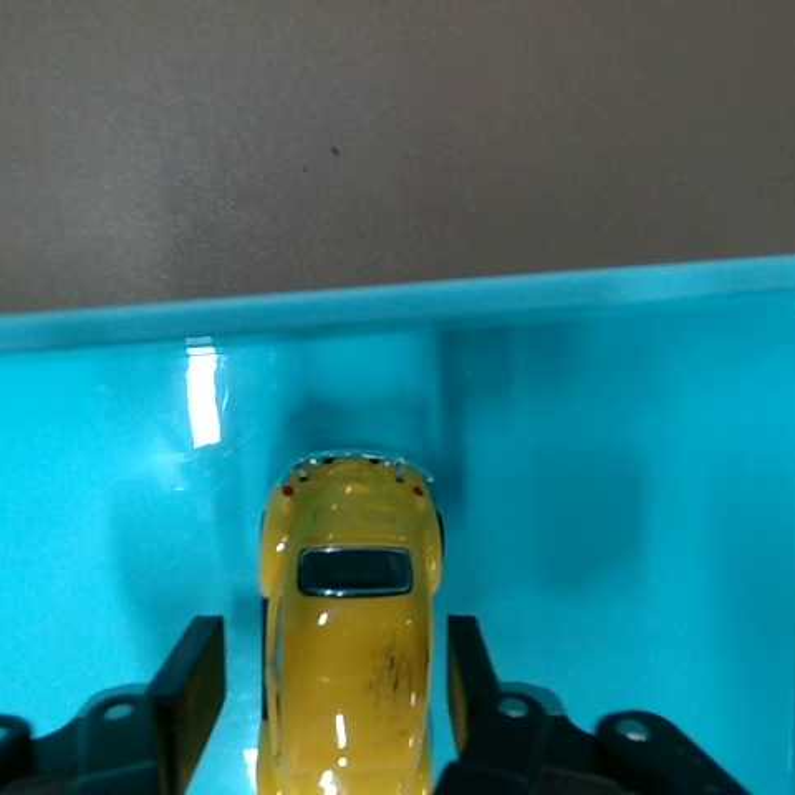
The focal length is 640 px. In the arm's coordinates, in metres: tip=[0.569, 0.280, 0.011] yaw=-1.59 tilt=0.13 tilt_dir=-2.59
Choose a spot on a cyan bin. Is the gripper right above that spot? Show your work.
Cyan bin: pixel (24, 497)
Where the gripper would land: (334, 647)
Gap right in the image ≈ -0.082 m
Gap up in the image ≈ 0.036 m
Image right, in the arm's axes = (cos(yaw), sin(yaw)) = (cos(-1.59), sin(-1.59)) = (-0.019, -1.000)
Image up, in the arm's axes = (-sin(yaw), cos(yaw)) = (1.000, -0.019)
Move = gap right * image right + gap up * image up = -0.082 * (-0.019, -1.000) + 0.036 * (1.000, -0.019) = (0.038, 0.081) m
Goal = tip + move = (0.569, 0.280) + (0.038, 0.081) = (0.607, 0.361) m
Length of the move = sqrt(0.038^2 + 0.081^2) = 0.089 m
Lined up (within 0.02 m)? 0.089 >= 0.02, so no
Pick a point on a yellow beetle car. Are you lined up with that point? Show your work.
Yellow beetle car: pixel (346, 636)
Where the gripper would land: (334, 647)
Gap right in the image ≈ 0.003 m
Gap up in the image ≈ 0.016 m
Image right, in the arm's axes = (cos(yaw), sin(yaw)) = (cos(-1.59), sin(-1.59)) = (-0.019, -1.000)
Image up, in the arm's axes = (-sin(yaw), cos(yaw)) = (1.000, -0.019)
Move = gap right * image right + gap up * image up = 0.003 * (-0.019, -1.000) + 0.016 * (1.000, -0.019) = (0.016, -0.003) m
Goal = tip + move = (0.569, 0.280) + (0.016, -0.003) = (0.585, 0.277) m
Length of the move = sqrt(0.016^2 + (-0.003)^2) = 0.016 m
Lined up (within 0.02 m)? 0.016 < 0.02, so yes
